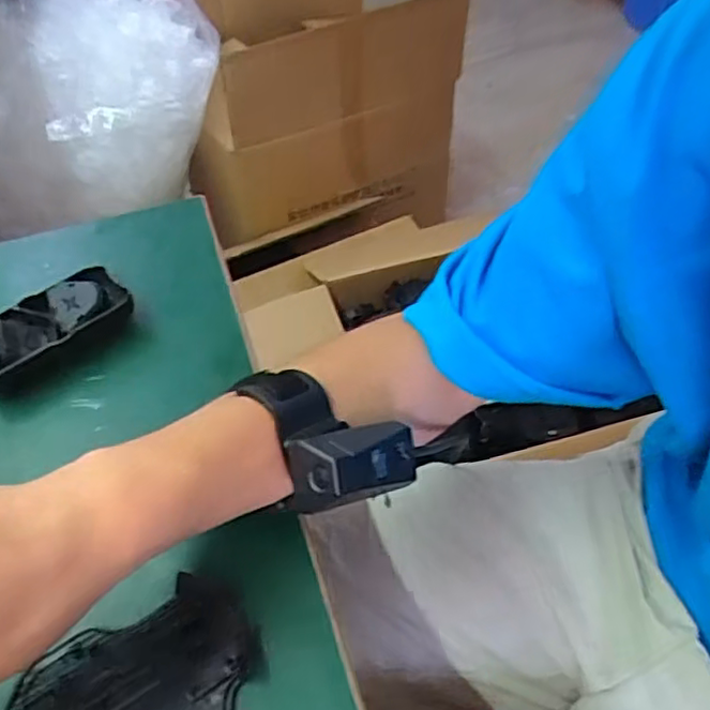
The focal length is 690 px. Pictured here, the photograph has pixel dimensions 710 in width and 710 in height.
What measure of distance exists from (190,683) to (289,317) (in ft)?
2.47

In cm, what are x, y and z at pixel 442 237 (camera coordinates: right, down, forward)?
(15.6, -21.2, 126.3)

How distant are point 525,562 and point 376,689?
15.4cm

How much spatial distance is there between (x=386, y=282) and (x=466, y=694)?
646 millimetres

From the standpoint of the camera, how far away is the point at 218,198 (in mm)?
1403

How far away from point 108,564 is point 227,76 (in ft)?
3.63

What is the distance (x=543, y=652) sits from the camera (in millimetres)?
475

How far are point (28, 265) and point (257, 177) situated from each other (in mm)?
930

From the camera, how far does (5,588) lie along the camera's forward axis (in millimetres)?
227

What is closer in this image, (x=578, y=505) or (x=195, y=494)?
(x=195, y=494)

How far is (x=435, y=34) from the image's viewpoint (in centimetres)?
147.9

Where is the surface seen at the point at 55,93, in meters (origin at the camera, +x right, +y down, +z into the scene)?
(-0.510, -0.444, 1.150)

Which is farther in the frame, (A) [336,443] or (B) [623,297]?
(B) [623,297]

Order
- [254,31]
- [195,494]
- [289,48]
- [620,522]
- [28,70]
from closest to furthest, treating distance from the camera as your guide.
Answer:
[195,494] → [620,522] → [28,70] → [289,48] → [254,31]

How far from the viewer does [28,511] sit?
245mm

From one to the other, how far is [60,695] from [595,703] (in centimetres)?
33.8

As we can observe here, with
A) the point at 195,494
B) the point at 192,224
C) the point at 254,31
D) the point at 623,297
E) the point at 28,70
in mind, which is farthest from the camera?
the point at 254,31

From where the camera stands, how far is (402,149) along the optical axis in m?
1.69

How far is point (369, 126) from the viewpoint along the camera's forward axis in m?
1.53

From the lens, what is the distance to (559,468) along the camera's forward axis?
543 millimetres

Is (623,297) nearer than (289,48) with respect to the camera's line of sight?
Yes

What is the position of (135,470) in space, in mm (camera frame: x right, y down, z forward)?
(-89, 47, 272)

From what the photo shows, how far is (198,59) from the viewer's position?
1.22 meters
